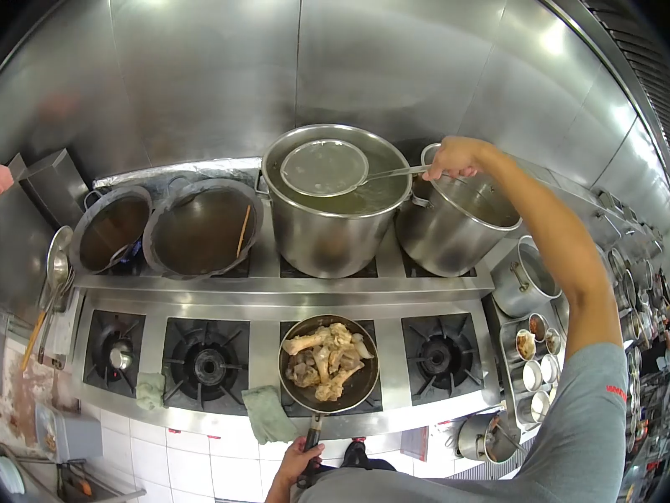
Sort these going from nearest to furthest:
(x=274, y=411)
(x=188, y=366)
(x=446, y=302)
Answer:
(x=274, y=411)
(x=188, y=366)
(x=446, y=302)

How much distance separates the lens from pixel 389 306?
91.5cm

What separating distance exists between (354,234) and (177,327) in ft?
2.084

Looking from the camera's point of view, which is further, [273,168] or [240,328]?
[240,328]

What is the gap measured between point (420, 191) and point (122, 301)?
1262 millimetres

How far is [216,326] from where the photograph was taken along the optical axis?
0.765m

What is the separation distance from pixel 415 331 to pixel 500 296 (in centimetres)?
38.0

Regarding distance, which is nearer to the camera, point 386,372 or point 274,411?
point 274,411

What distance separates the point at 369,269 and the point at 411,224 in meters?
0.201

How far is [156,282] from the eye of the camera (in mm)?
704

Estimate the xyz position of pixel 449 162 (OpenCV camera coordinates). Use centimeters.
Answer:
(18.4, -14.5, 36.8)

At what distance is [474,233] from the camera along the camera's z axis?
2.281ft

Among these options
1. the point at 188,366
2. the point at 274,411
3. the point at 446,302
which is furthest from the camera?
the point at 446,302

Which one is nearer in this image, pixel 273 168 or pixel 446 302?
pixel 273 168

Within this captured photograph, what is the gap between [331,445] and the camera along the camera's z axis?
102.7cm

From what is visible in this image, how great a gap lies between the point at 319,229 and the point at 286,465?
0.585 meters

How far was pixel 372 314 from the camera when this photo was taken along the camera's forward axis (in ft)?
3.011

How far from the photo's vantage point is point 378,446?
3.828ft

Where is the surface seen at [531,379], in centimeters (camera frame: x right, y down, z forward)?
(71.6, 44.5, 63.8)

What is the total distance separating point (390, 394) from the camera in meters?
0.695

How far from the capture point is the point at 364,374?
0.692 metres

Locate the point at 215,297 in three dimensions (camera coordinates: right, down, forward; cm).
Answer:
(-42.2, 15.8, 83.2)

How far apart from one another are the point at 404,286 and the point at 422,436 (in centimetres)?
78.6
